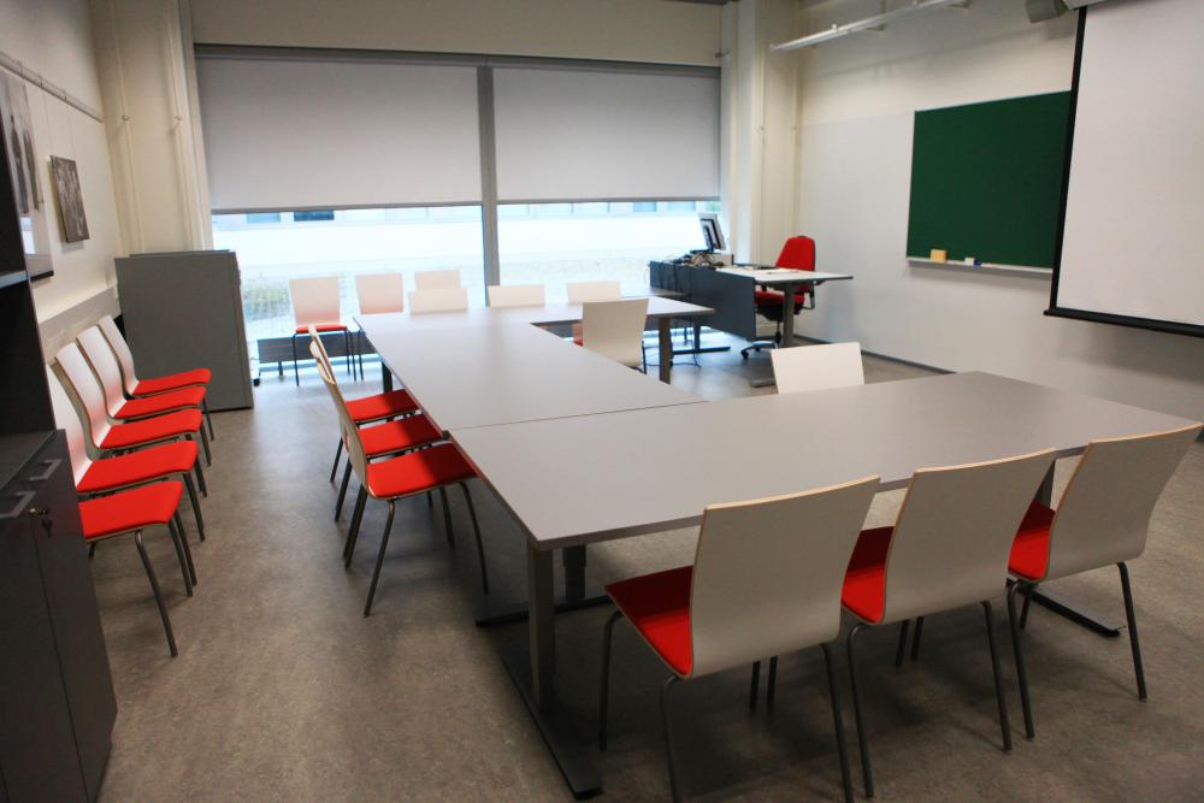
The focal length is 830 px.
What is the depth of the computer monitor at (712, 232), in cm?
755.1
